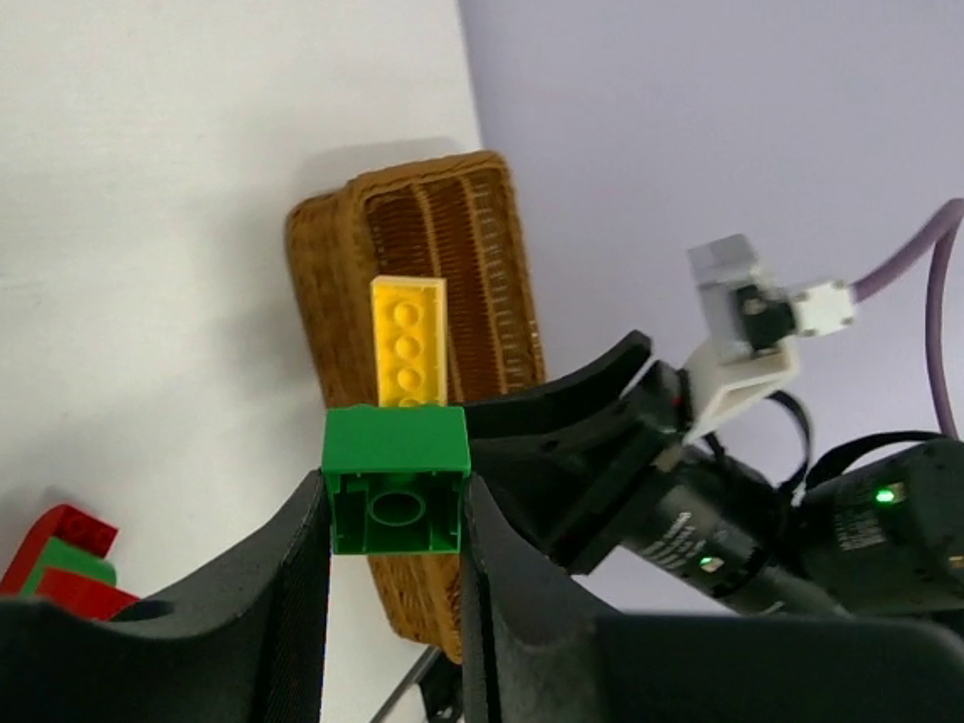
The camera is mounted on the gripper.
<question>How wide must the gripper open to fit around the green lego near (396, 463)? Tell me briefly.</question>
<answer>Just about 2.9 cm.</answer>
